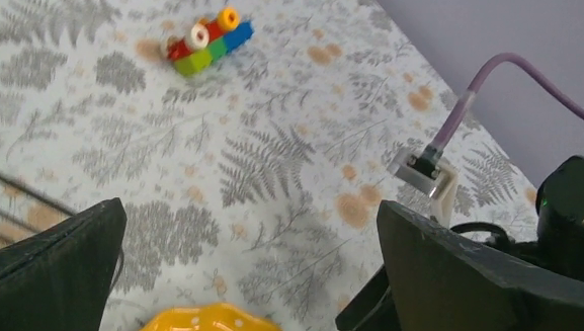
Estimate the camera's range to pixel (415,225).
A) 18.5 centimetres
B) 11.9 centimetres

B

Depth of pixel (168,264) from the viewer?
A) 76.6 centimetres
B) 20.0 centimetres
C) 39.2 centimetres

C

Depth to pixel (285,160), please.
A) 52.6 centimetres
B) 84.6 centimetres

A

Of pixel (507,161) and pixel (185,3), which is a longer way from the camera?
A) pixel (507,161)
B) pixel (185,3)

A

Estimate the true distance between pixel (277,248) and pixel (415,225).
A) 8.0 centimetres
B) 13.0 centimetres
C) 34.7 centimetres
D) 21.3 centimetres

C

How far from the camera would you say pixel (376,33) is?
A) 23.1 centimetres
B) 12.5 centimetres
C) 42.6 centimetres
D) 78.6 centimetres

D

